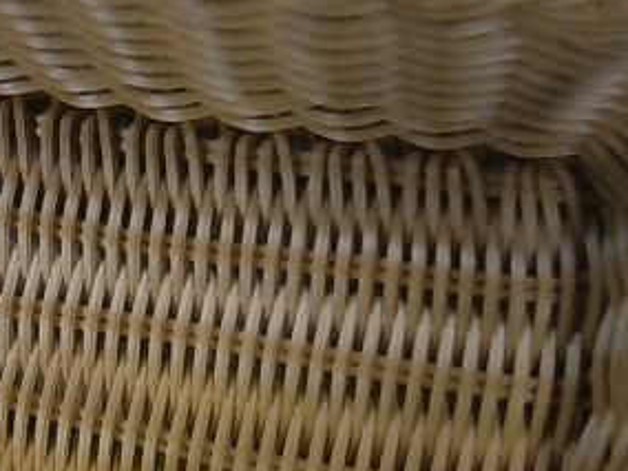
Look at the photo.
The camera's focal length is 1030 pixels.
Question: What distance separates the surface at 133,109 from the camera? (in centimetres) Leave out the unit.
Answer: 23.4

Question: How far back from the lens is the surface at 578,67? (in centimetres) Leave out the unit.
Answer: 18.3

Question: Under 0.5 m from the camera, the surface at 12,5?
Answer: Yes.

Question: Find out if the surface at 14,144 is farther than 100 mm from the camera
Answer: Yes.

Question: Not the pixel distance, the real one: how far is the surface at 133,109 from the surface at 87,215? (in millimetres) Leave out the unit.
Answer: 27

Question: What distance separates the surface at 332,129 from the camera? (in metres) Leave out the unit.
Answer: 0.220

